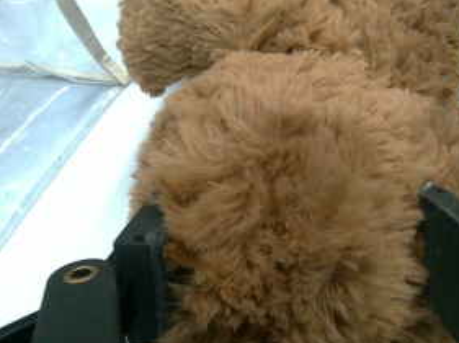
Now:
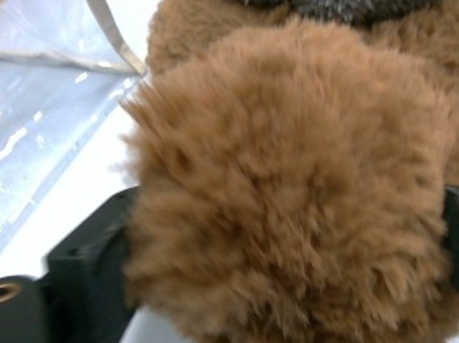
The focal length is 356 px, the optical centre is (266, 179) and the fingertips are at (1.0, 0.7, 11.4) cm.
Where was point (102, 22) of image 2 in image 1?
[80, 34]
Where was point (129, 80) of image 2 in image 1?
[113, 91]
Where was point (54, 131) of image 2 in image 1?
[37, 145]
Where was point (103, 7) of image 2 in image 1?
[81, 20]
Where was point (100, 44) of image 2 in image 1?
[80, 56]
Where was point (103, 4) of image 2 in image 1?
[81, 16]
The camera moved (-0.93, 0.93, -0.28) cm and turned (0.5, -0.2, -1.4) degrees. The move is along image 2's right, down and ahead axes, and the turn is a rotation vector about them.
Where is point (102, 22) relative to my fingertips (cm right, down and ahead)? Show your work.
Same point in image 1: (80, 34)
Lens distortion: small
Without the rotation = (80, 34) rotated by (-0.5, 0.2, 1.4) degrees = (86, 33)
Parallax in x = 86 - 102 = -16 px
Pixels from centre = 86 - 266 = -180 px
Depth = (focal length * move right - pixels from centre * move ahead) / parallax = (356 * (-0.93) - (-180) * (-0.28)) / (-16) = (-331.08 - 50.4) / (-16) = -381.48 / (-16) = 23.8 cm
Right of the camera ~ -11.1 cm
Down from the camera ~ -10.7 cm
From the fingertips = (right, down, depth) - fingertips = (-11.1, -10.7, 23.8) - (1.0, 0.7, 11.4) = (-12.1, -11.4, 12.4) cm
Between the fingers? no
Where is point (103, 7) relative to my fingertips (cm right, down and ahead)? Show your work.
Same point in image 1: (81, 20)
Lens distortion: small
Without the rotation = (81, 20) rotated by (-0.5, 0.2, 1.4) degrees = (87, 20)
Parallax in x = 87 - 103 = -16 px
Pixels from centre = 87 - 266 = -179 px
Depth = (focal length * move right - pixels from centre * move ahead) / parallax = (356 * (-0.93) - (-179) * (-0.28)) / (-16) = (-331.08 - 50.12) / (-16) = -381.2 / (-16) = 23.8 cm
Right of the camera ~ -11.0 cm
Down from the camera ~ -11.7 cm
From the fingertips = (right, down, depth) - fingertips = (-11.0, -11.7, 23.8) - (1.0, 0.7, 11.4) = (-12.0, -12.4, 12.4) cm
Between the fingers? no
